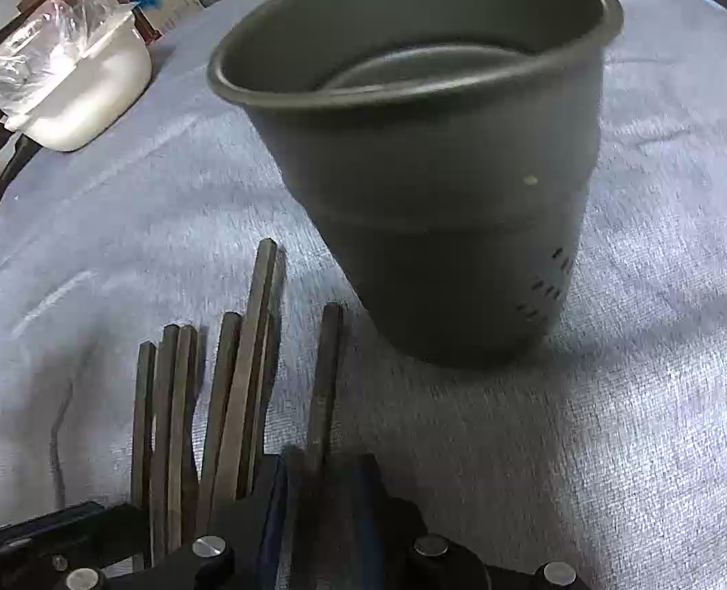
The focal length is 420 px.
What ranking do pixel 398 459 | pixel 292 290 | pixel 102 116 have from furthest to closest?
pixel 102 116
pixel 292 290
pixel 398 459

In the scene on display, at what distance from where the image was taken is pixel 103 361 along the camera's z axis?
0.578 ft

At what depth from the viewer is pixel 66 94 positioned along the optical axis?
0.929 feet

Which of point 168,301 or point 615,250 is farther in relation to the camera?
point 168,301

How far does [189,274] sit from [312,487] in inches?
4.58

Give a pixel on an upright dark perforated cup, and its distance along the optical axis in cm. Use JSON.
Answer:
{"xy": [430, 161], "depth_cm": 5.7}

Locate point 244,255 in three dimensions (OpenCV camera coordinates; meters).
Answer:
(-0.051, -0.018, 0.180)

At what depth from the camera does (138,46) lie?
1.092ft

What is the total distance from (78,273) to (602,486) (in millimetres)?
288

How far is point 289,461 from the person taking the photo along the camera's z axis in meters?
0.127

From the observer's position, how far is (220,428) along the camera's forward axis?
136mm

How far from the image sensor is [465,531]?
0.335 feet

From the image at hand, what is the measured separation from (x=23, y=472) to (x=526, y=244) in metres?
0.251

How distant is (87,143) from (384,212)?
0.415m

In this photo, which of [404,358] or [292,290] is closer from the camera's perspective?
[404,358]

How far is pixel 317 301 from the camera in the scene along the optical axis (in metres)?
0.156

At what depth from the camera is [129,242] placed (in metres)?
0.218

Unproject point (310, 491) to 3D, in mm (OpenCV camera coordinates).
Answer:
(-16, 61, 120)
